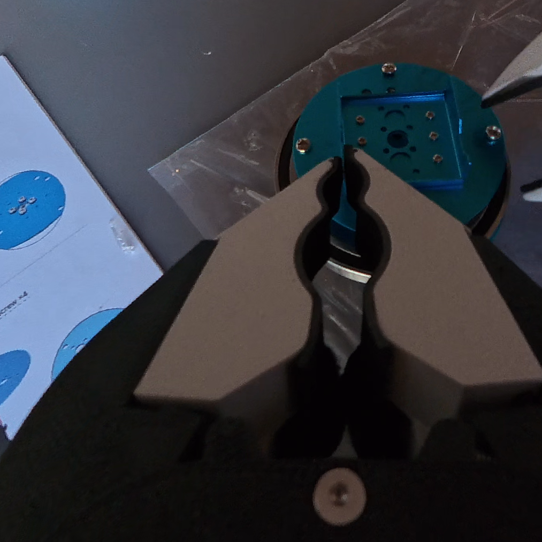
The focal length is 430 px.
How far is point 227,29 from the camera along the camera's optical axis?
212mm

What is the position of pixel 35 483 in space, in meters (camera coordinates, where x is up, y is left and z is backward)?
(-0.025, 0.028, -0.066)

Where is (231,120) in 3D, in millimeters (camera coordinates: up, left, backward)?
(71, 16, -197)

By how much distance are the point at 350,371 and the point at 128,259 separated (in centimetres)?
10.0

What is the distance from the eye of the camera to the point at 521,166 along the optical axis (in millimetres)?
166

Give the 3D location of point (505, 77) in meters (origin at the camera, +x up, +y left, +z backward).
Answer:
(0.066, -0.081, -0.127)

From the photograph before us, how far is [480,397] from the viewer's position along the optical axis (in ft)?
0.210

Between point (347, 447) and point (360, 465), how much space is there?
11.0 centimetres

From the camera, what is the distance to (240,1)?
0.705 feet

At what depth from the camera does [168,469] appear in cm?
6.4

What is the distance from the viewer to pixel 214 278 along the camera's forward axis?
90 mm

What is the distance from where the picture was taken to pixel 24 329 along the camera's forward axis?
0.192 m

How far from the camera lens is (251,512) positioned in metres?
0.055

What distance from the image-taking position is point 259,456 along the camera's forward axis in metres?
0.063
